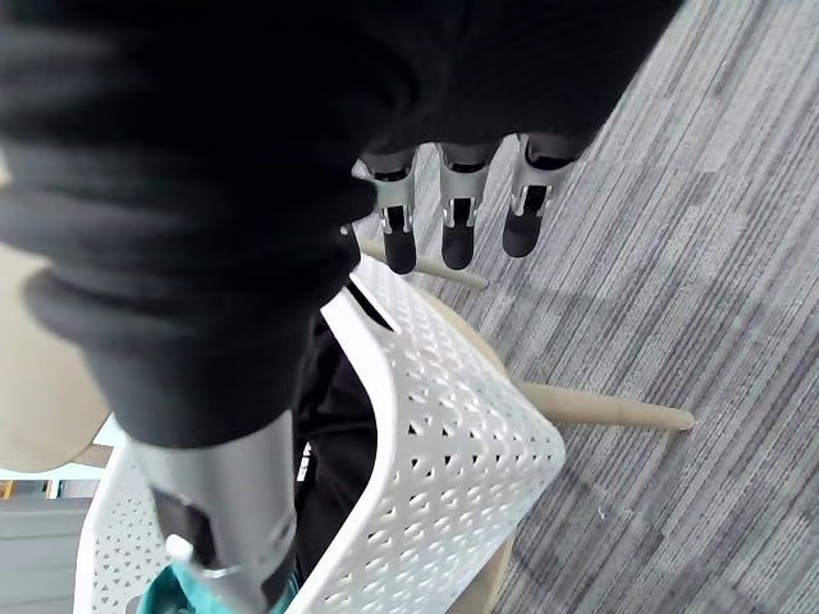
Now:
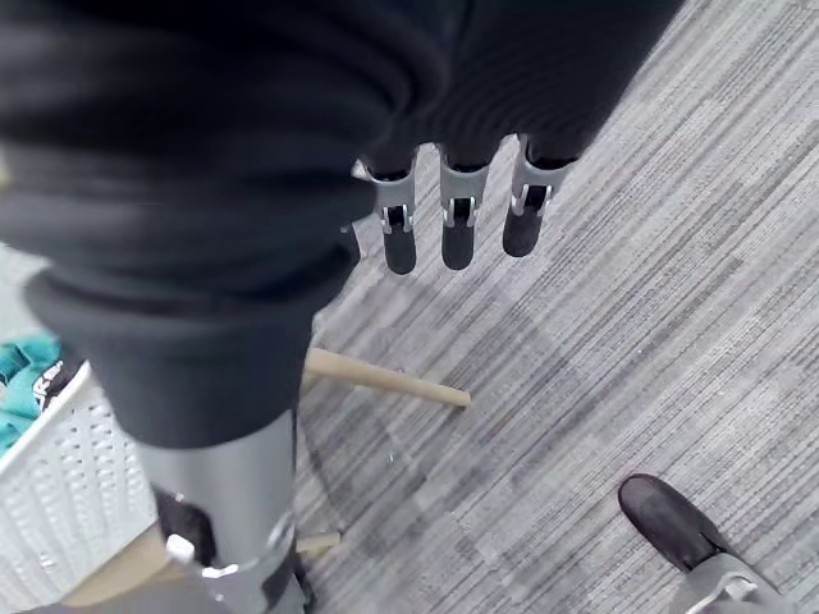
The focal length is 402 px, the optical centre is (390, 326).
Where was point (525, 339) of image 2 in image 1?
[748, 322]
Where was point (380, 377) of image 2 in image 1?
[601, 409]
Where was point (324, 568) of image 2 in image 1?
out of view
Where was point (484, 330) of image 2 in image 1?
[679, 326]
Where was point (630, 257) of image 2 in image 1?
out of view
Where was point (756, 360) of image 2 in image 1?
out of view
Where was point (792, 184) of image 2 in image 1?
out of view
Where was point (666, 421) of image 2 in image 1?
out of view
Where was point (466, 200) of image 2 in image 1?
on the gripper
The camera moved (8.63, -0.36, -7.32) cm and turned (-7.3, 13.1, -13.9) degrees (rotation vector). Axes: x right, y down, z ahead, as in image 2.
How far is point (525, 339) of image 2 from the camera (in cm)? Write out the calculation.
Match in image 1: (748, 322)
Lens distortion: small
Without the rotation = (748, 322) rotated by (7.3, -13.1, 13.9) degrees = (607, 339)
Parallax in x = 607 - 525 = 82 px
Pixels from centre = 607 - 390 = 217 px
Depth = (focal length × move right - pixels from centre × move ahead) / parallax = (402 × 8.63 - 217 × (-7.32)) / 82 = (3469.26 - (-1588.44)) / 82 = 5057.7 / 82 = 61.7 cm
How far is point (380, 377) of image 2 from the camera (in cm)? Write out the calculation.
Match in image 1: (601, 409)
Lens distortion: small
Without the rotation = (601, 409) rotated by (7.3, -13.1, 13.9) degrees = (475, 385)
Parallax in x = 475 - 380 = 95 px
Pixels from centre = 475 - 390 = 85 px
Depth = (focal length × move right - pixels from centre × move ahead) / parallax = (402 × 8.63 - 85 × (-7.32)) / 95 = (3469.26 - (-622.2)) / 95 = 4091.46 / 95 = 43.1 cm
